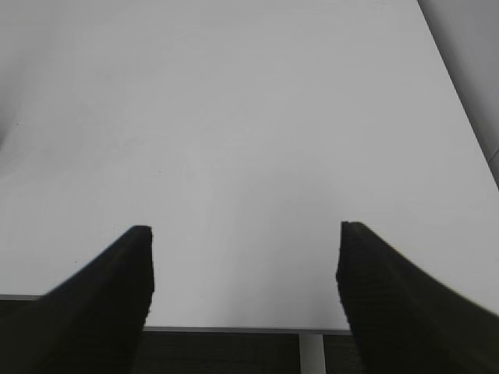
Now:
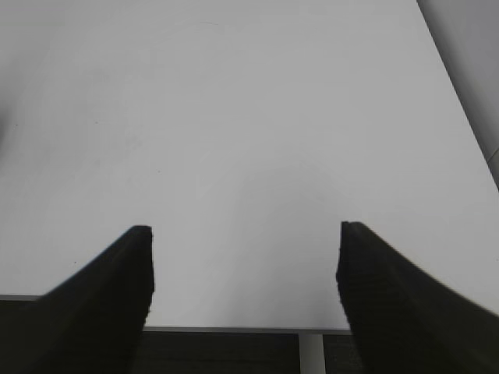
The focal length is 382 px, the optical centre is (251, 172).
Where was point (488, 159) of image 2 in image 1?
[489, 159]
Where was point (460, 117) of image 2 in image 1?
[460, 116]
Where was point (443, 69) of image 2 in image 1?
[443, 68]
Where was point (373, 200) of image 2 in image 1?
[374, 200]
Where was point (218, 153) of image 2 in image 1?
[218, 153]
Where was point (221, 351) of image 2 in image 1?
[221, 349]
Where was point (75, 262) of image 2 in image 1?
[75, 262]
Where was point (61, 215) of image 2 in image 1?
[61, 215]
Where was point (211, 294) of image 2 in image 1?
[211, 294]
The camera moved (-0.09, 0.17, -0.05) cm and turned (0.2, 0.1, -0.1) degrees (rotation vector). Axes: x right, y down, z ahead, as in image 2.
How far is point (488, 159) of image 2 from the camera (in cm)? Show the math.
In image 1: (489, 159)
Lens distortion: small
Without the rotation = (489, 159) rotated by (-0.2, -0.1, 0.1) degrees = (488, 161)
Disparity in y = 161 - 159 = 2 px, too small to triangulate
Depth: about 45.2 cm
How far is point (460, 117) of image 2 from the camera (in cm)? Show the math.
In image 1: (460, 116)
Lens distortion: small
Without the rotation = (460, 116) rotated by (-0.2, -0.1, 0.1) degrees = (459, 118)
Disparity in x = 459 - 460 = -1 px, too small to triangulate
Depth: about 45.7 cm
